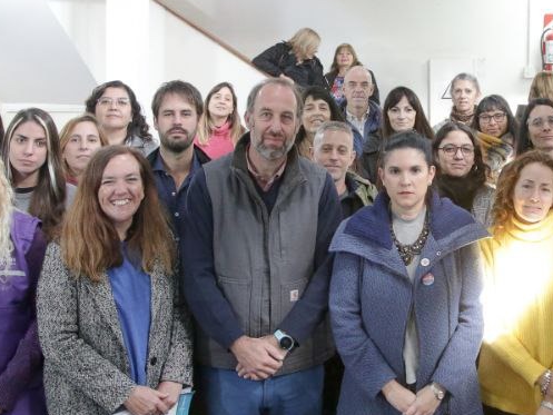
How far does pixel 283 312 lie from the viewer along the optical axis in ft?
9.85

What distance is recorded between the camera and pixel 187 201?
3072 mm

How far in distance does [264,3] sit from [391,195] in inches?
290

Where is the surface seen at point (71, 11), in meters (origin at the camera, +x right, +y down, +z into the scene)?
(-1.72, -1.68, 8.40)

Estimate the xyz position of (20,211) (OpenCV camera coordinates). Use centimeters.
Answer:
(-81, 2, 318)

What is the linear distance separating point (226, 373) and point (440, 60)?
24.0ft

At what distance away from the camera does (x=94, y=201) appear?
290cm

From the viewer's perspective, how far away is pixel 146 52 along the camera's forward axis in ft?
26.8

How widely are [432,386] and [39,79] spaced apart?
6.80m

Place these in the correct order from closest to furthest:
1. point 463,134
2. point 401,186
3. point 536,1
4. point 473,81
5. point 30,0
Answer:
point 401,186 < point 463,134 < point 473,81 < point 30,0 < point 536,1

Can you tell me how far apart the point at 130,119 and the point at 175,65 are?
202 inches

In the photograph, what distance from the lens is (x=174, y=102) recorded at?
400 cm

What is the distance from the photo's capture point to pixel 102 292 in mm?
2883

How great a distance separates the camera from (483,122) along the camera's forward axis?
4409 millimetres

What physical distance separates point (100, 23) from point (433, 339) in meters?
6.36

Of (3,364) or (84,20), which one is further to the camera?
(84,20)

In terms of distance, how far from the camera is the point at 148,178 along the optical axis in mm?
3003

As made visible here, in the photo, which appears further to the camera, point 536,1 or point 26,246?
point 536,1

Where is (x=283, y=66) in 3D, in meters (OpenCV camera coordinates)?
(0.06, -1.07, 7.19)

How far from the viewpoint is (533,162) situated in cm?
293

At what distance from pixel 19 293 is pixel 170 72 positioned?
6.72 metres

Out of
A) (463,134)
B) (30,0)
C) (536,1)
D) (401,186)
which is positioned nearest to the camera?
(401,186)

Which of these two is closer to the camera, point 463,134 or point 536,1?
point 463,134
